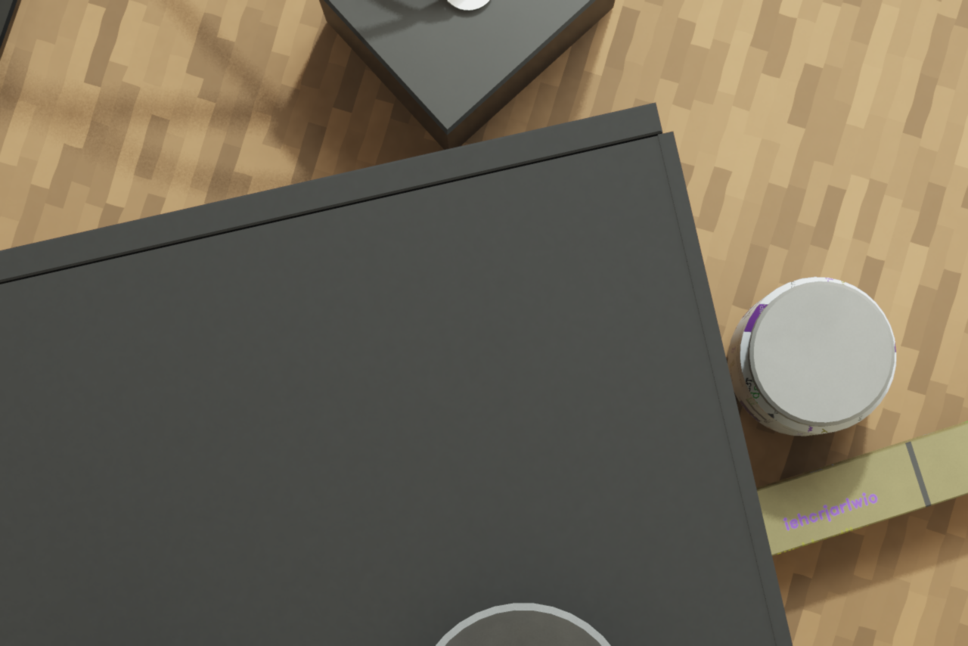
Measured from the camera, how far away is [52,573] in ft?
4.01

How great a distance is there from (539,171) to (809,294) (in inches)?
11.04

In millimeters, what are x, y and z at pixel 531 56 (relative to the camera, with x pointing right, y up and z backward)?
(25, 143, -1484)

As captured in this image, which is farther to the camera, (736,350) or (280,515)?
(736,350)

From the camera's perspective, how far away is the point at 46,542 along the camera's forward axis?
48.18 inches

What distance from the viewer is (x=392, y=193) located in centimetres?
123.3

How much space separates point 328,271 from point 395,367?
52 mm

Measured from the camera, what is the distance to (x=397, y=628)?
1221 millimetres

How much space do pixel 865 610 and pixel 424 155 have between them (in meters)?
0.47

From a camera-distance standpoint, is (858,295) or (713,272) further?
(713,272)

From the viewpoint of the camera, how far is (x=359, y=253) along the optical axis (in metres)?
1.23

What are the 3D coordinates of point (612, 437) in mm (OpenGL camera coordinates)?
(57, -51, -1226)

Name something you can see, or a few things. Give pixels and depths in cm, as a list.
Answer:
- jar [812,357]: 146.4 cm

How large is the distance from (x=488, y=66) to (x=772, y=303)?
0.20 metres

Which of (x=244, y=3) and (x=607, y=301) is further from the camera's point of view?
(x=244, y=3)

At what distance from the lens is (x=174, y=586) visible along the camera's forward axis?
4.011 feet

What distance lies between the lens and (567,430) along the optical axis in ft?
4.02

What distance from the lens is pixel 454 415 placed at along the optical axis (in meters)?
1.23
